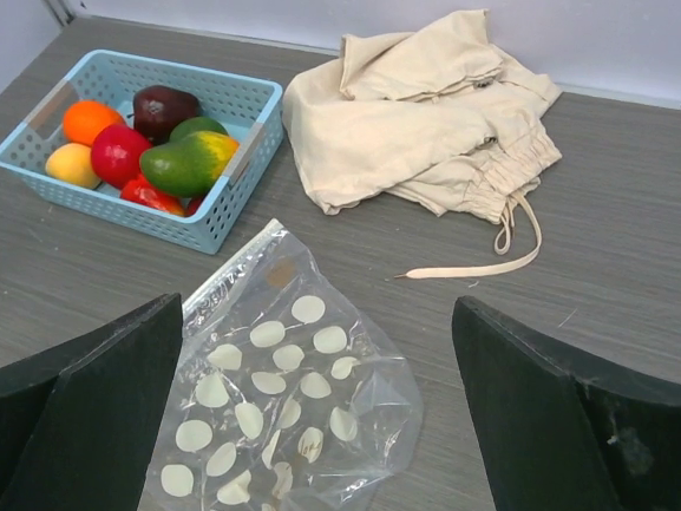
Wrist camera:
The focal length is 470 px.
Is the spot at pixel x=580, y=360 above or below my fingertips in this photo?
Below
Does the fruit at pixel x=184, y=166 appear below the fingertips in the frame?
No
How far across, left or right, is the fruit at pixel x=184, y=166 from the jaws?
Left 5.4 inches
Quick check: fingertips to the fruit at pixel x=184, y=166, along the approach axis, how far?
11.2 inches
